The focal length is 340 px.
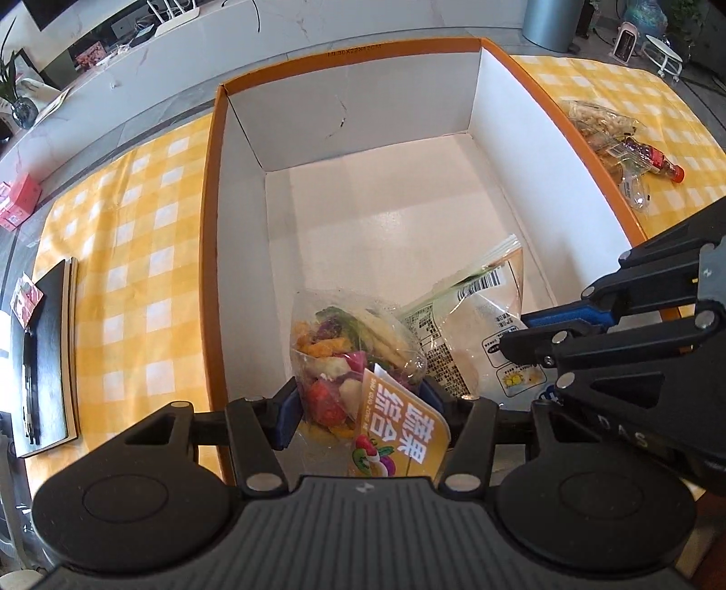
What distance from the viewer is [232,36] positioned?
89.0 cm

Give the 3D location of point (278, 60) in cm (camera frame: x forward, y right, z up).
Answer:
(101.7, -32.3, 92.4)

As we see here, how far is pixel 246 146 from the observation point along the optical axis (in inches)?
9.02

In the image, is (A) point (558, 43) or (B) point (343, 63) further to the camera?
(A) point (558, 43)

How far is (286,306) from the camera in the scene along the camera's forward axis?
0.240 metres

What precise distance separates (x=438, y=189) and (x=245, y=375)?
20.5 centimetres

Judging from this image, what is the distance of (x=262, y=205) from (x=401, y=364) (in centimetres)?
18.2

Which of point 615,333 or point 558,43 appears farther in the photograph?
point 558,43

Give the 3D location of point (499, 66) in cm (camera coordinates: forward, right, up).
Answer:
(18.8, 10.0, 17.4)

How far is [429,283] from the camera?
236 millimetres

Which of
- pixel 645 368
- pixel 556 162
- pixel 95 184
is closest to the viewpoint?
pixel 645 368

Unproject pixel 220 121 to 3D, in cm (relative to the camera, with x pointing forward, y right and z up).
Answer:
(17.6, -8.9, 11.3)

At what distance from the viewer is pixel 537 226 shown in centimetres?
22.1

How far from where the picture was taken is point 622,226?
13.3cm

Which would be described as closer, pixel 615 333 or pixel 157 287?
pixel 615 333

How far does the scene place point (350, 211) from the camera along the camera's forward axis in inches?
10.33

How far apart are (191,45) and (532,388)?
55.97 inches

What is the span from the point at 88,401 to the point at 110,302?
0.097 meters

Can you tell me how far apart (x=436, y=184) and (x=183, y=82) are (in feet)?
4.338

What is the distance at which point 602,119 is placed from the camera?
0.799ft

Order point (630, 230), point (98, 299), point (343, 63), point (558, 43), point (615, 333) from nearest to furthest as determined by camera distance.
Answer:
1. point (615, 333)
2. point (630, 230)
3. point (343, 63)
4. point (98, 299)
5. point (558, 43)

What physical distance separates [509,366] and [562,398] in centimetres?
6.8

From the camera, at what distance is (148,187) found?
0.303 metres
